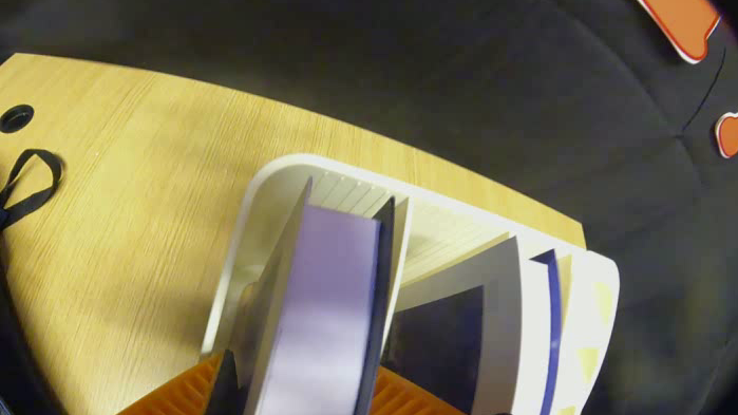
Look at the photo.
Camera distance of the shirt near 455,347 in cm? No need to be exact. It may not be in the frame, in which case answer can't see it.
can't see it
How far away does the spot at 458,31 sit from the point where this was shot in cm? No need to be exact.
24 centimetres
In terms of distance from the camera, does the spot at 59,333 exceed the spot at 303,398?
yes
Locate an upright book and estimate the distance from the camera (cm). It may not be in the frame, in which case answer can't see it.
313,343, 10 centimetres
